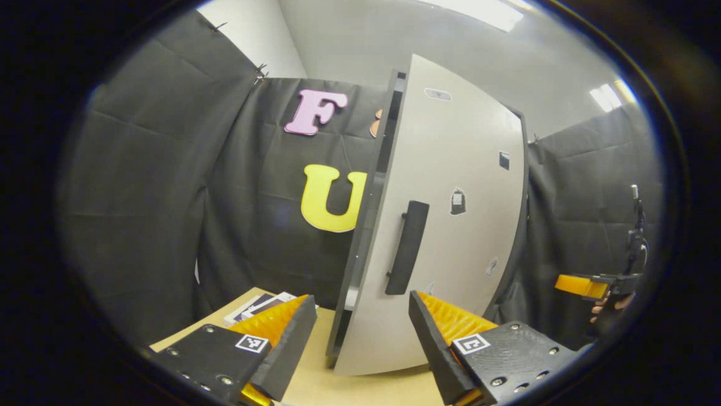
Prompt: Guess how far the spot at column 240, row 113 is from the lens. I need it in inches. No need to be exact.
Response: Around 30 in

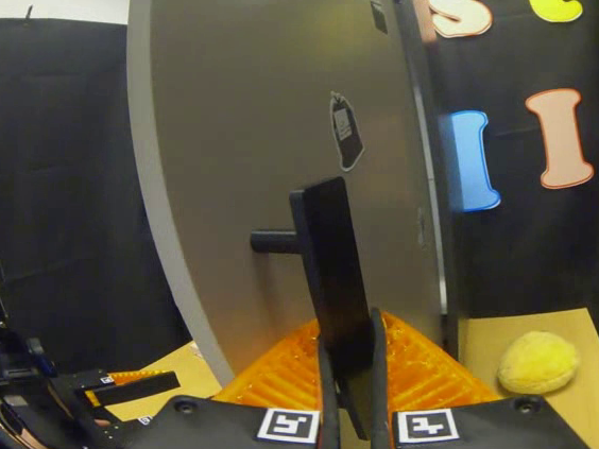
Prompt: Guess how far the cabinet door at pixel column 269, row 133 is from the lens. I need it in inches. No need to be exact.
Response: Around 6 in

